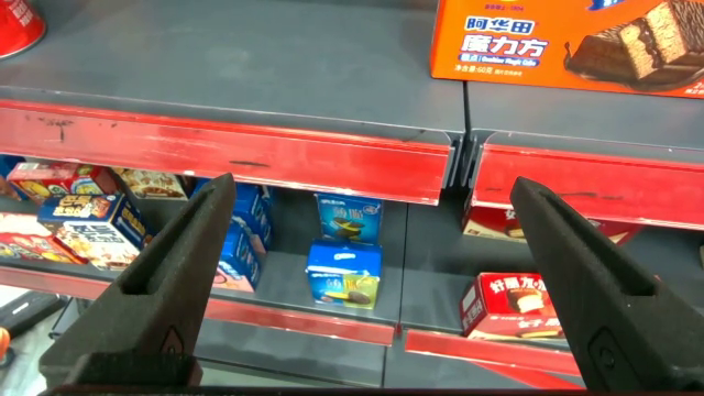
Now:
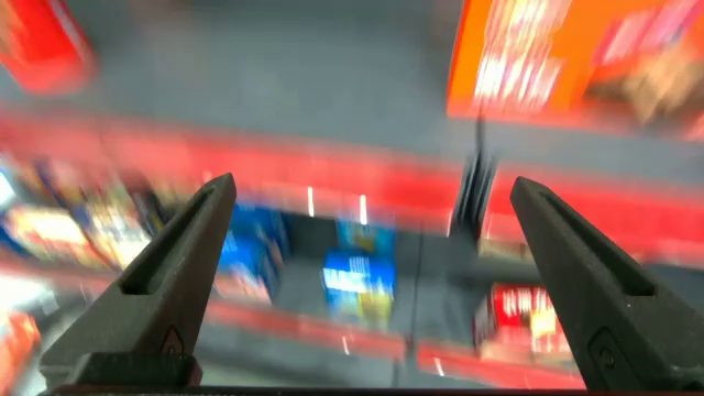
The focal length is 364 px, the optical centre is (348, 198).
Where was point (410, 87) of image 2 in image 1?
[392, 58]
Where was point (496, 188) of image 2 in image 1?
[485, 161]
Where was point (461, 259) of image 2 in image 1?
[448, 242]
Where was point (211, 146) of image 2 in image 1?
[178, 124]
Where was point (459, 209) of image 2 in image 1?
[446, 185]
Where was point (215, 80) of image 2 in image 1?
[181, 55]
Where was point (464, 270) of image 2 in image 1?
[451, 253]
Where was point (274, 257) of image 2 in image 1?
[255, 246]
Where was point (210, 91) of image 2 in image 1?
[176, 66]
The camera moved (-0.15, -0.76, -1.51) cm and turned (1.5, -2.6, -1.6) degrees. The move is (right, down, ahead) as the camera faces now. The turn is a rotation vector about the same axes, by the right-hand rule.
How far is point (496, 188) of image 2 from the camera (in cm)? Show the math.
Match in image 1: (485, 161)
Lens distortion: small
With the camera's turn undone = (485, 161) rotated by (-1.5, 2.6, 1.6) degrees = (505, 174)
Shift in y = 174 - 188 = -14 px
Pixels from centre = 174 - 198 = -24 px
Depth = (focal length × move down - pixels from centre × move ahead) / shift = (364 × (-0.76) - (-24) × (-1.51)) / (-14) = (-276.64 - 36.24) / (-14) = -312.88 / (-14) = 22.3 cm
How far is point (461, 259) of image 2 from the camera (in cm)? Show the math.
Match in image 1: (448, 242)
Lens distortion: small
With the camera's turn undone = (448, 242) rotated by (-1.5, 2.6, 1.6) degrees = (465, 255)
Shift in x = 465 - 461 = 4 px, too small to triangulate
Estimated depth ≈ 61.5 cm
